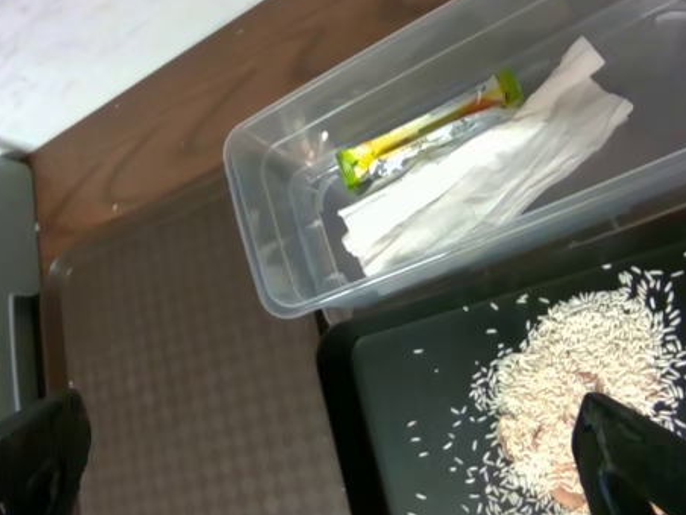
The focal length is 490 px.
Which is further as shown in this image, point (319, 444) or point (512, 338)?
point (319, 444)

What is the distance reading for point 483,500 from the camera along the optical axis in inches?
12.54

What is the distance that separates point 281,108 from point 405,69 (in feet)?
0.31

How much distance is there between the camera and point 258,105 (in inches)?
17.42

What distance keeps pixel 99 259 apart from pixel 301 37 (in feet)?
0.96

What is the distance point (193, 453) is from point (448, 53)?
1.214 ft

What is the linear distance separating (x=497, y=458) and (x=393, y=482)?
0.07 metres

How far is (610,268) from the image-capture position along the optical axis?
314mm

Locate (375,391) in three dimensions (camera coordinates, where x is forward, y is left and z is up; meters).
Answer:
(0.359, -0.023, -0.097)

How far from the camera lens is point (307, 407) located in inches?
14.69

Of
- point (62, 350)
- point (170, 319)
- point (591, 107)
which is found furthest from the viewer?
point (62, 350)

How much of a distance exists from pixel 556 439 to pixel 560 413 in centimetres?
1.6

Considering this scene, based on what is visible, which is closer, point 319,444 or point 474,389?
point 474,389

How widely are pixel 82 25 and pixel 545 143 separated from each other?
40.5 centimetres

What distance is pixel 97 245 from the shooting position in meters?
0.49

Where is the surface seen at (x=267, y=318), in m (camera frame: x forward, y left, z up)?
(0.399, 0.061, -0.049)

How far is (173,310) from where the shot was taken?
0.44 metres

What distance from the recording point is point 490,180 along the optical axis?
13.33 inches

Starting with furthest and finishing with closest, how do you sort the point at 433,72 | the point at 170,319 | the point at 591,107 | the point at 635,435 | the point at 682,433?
1. the point at 170,319
2. the point at 433,72
3. the point at 591,107
4. the point at 682,433
5. the point at 635,435

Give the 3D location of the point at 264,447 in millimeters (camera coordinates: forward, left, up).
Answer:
(381, 61, -148)

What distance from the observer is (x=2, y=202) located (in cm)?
51.4

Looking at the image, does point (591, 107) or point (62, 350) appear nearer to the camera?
point (591, 107)

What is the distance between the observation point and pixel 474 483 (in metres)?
0.32
